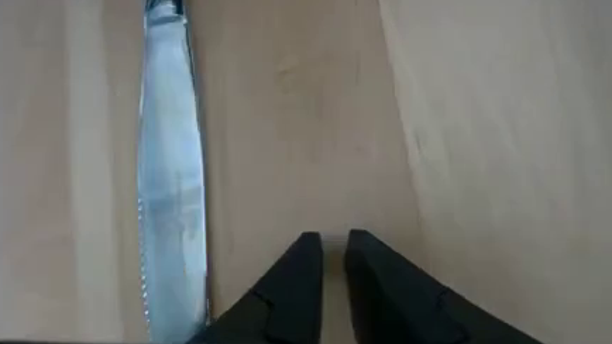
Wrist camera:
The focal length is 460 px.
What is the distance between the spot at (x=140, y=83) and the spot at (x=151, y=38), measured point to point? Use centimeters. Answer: 1.2 cm.
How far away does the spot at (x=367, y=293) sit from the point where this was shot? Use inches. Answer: 3.2 in.
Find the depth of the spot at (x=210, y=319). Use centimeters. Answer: 10.3 cm.
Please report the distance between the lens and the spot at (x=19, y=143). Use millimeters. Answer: 117 mm.
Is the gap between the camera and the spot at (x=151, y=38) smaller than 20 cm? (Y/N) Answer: Y.
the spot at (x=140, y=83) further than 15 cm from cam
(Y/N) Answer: N.
